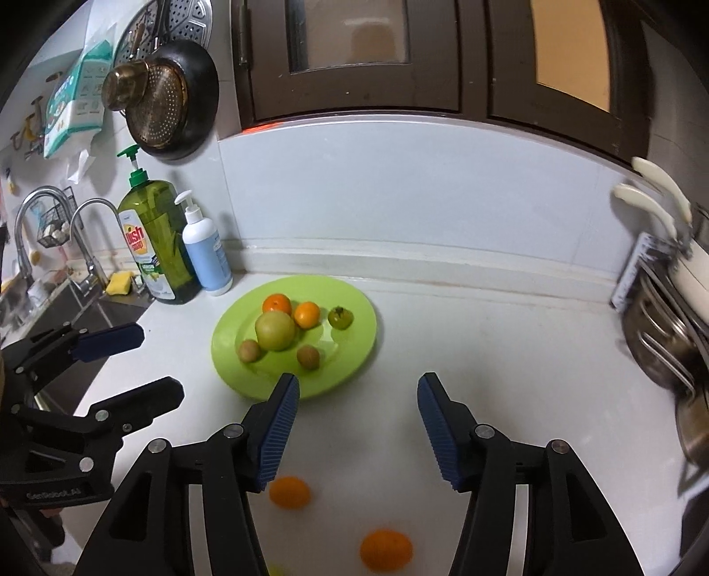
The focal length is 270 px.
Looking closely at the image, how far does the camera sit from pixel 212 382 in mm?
298

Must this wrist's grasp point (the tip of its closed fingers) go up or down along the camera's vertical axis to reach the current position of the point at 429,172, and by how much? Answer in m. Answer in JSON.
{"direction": "up", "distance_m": 0.212}

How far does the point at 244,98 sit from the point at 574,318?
0.662 metres

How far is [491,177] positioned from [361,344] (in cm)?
28.0

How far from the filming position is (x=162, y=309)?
417 mm

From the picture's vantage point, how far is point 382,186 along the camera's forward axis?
355 mm

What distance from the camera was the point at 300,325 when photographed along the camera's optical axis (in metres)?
0.346

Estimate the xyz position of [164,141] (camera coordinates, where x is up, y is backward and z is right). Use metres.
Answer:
(0.260, -0.297, -0.310)

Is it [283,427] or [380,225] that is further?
[380,225]

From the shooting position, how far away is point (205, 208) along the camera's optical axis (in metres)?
0.422

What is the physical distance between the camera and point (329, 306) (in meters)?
0.385

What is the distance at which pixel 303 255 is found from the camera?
44.0 cm

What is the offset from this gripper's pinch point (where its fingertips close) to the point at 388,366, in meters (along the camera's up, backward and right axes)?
(-0.037, -0.182, 0.035)

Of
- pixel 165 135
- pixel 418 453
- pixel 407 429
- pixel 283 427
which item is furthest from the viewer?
pixel 165 135

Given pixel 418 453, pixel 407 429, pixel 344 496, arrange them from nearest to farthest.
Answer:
pixel 344 496 → pixel 418 453 → pixel 407 429

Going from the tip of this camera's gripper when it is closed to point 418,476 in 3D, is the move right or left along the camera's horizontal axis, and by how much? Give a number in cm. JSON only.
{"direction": "right", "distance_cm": 5.4}

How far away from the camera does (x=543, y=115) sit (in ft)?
0.888

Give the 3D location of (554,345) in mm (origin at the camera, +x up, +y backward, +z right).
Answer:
(-59, -311, 277)

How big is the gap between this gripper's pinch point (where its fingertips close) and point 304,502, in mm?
148

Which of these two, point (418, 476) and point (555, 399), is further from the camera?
point (555, 399)

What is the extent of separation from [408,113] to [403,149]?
0.082 metres

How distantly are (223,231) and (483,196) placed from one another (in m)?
0.442

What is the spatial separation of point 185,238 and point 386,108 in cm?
36.6

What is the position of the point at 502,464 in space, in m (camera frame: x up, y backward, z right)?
(-0.047, -0.062, 0.042)

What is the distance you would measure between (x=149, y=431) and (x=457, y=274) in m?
0.488

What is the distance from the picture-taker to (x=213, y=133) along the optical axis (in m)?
0.326
